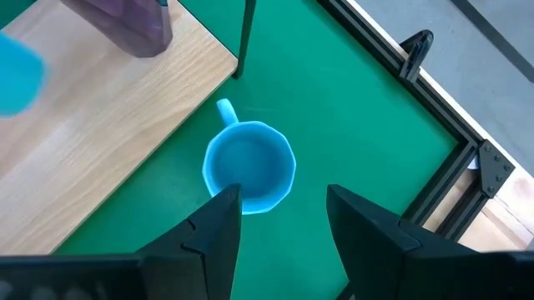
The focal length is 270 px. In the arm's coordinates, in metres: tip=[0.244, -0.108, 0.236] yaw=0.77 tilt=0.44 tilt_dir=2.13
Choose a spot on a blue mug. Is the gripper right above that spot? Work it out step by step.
Blue mug: pixel (249, 167)
Spot straight below the gripper: (256, 177)
Offset right in the picture ≈ -0.008 m
Offset up in the picture ≈ 0.013 m
Picture right, in the arm's axes = (cos(yaw), sin(yaw)) = (cos(0.77), sin(0.77)) = (0.718, 0.696)
Picture up, in the arm's axes = (-sin(yaw), cos(yaw)) = (-0.696, 0.718)
Move = offset right · picture right + offset up · picture up = -0.008 · (0.718, 0.696) + 0.013 · (-0.696, 0.718) = (-0.015, 0.004) m
New position = tip + move = (0.244, -0.108) + (-0.015, 0.004) = (0.229, -0.104) m
Distance to move = √((-0.015)² + 0.004²) = 0.016 m
Lined up (within 0.02 m)? 0.016 < 0.02, so yes
